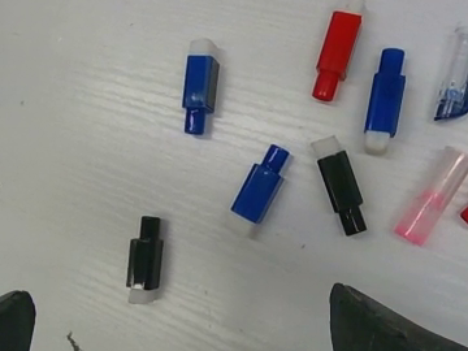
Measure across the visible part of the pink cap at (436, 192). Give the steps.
True span ≈ 3.8 cm
Edges: (407, 239), (462, 152)
Span in the image = √((462 − 407)² + (239 − 152)²) = 103 px
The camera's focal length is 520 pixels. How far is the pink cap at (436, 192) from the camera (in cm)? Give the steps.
Depth = focal length × true span ÷ span in the image = 520 × 3.8 ÷ 103 = 19.2 cm
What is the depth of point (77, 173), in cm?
25.4
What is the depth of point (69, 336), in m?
0.26
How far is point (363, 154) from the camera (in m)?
0.21
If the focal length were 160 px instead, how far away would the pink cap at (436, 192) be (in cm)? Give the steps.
Depth = focal length × true span ÷ span in the image = 160 × 3.8 ÷ 103 = 5.9 cm
